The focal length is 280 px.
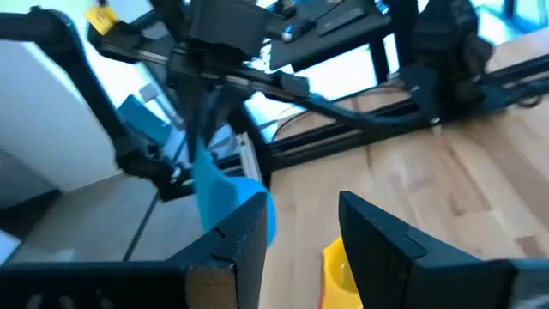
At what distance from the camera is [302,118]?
2.143 feet

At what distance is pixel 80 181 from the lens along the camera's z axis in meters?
2.94

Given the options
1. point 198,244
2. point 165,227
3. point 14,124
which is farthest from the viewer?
point 14,124

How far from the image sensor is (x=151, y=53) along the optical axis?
0.23 m

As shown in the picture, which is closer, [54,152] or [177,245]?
[177,245]

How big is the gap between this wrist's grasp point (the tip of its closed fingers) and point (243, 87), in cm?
16.0

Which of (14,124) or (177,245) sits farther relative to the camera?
(14,124)

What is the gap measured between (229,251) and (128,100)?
313.2cm

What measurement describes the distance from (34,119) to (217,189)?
3.10 m

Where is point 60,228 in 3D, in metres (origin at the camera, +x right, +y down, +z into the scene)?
(-2.052, 0.687, 2.576)

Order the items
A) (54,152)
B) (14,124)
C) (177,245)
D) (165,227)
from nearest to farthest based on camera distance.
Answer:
1. (177,245)
2. (165,227)
3. (14,124)
4. (54,152)

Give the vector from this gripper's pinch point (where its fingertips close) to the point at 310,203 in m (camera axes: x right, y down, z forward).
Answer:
(0.042, 0.063, 0.358)

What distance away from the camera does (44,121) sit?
2.46 metres

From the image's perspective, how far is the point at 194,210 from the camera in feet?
6.38

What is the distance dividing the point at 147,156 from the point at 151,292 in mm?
592

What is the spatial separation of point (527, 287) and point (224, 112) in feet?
0.77

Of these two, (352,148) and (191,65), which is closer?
(191,65)

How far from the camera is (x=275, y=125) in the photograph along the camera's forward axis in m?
0.68

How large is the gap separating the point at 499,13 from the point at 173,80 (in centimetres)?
280.2

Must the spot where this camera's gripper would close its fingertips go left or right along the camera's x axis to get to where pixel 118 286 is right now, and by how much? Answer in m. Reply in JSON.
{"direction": "left", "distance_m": 0.031}

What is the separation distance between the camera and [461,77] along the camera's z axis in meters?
0.43

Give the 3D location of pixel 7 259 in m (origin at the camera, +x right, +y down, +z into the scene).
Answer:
(-2.430, 0.929, 2.464)

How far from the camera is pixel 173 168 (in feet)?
2.08

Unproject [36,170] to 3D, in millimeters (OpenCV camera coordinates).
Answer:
(-2479, 154, 2805)

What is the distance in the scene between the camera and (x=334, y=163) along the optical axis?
51.3cm

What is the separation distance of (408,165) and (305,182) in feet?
0.57

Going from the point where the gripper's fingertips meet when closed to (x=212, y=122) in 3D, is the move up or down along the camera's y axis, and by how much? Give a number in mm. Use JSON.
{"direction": "up", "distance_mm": 48}
